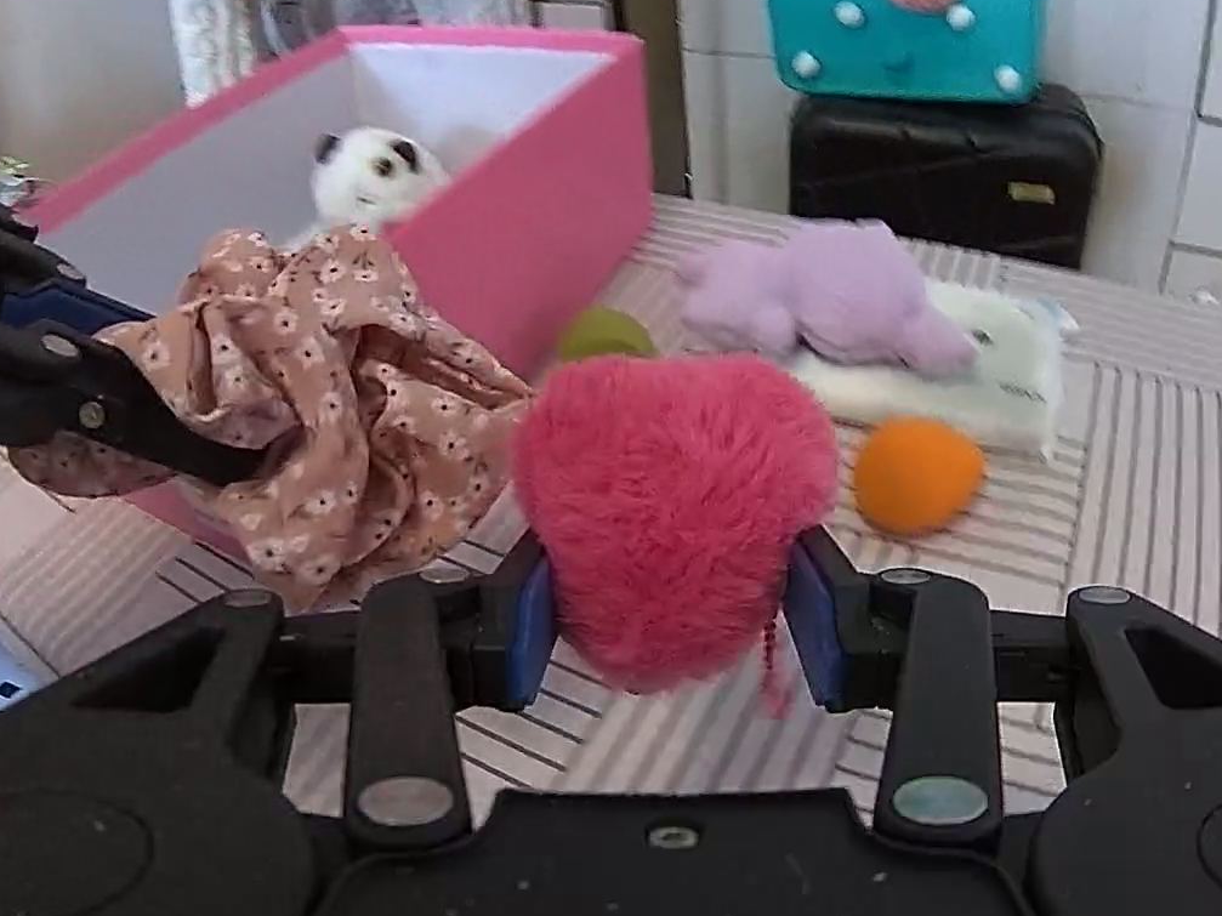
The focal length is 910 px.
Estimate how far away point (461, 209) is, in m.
0.316
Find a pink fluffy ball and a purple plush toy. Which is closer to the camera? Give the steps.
Pink fluffy ball: at (669, 484), depth ≈ 13.2 cm
Purple plush toy: at (845, 288), depth ≈ 34.9 cm
Depths: 13.2 < 34.9
Closer: pink fluffy ball
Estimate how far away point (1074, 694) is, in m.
0.083
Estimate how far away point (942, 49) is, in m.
0.901
